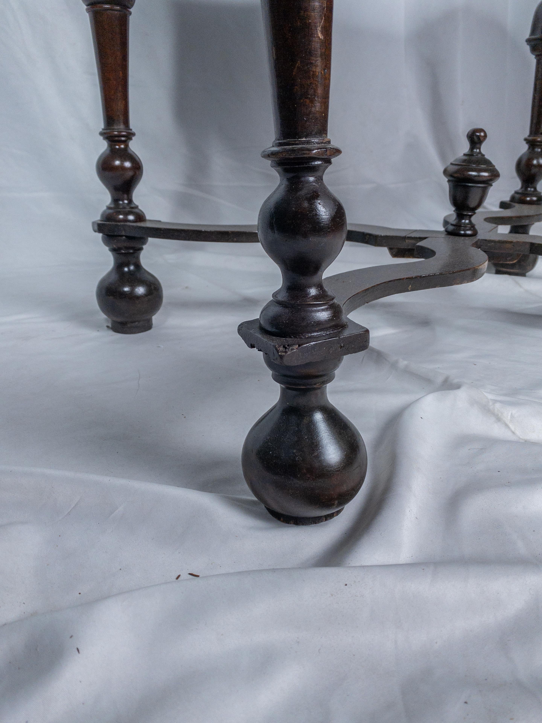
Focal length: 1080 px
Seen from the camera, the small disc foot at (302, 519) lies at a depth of 803 millimetres.
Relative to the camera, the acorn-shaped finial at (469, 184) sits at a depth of 1159 millimetres.
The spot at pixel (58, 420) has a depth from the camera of 968 millimetres.
